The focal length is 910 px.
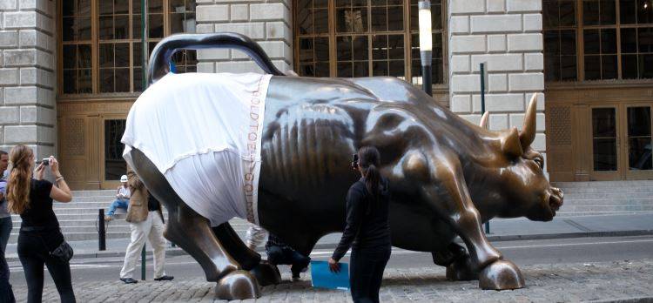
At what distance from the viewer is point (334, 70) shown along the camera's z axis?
82.1 ft

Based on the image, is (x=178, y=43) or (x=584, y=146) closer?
(x=178, y=43)

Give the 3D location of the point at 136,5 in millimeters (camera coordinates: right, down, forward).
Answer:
(-5284, -4050, 25391)

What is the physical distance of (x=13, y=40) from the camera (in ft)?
76.8

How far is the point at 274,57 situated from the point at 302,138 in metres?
15.6

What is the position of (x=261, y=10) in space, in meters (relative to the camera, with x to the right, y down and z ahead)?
(-1.65, -3.58, 23.25)

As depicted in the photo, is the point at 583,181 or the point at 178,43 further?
the point at 583,181

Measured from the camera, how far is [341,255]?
6023mm

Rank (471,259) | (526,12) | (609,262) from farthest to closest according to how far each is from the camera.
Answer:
1. (526,12)
2. (609,262)
3. (471,259)

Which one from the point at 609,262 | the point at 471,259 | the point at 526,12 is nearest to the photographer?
the point at 471,259

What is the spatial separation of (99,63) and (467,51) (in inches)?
401

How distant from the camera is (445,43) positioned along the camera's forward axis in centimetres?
2453

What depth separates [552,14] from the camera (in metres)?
25.3

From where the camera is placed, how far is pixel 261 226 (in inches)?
329

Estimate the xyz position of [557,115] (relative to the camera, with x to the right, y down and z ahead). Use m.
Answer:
(6.39, -1.00, 25.27)

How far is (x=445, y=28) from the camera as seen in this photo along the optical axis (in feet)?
80.4

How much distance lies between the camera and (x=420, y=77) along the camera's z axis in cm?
2491

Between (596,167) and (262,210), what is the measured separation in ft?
62.4

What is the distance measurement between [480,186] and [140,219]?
508 cm

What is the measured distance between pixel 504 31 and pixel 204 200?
52.6 ft

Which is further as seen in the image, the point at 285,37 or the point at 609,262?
the point at 285,37

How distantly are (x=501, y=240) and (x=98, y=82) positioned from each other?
1271cm

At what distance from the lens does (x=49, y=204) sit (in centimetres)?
754
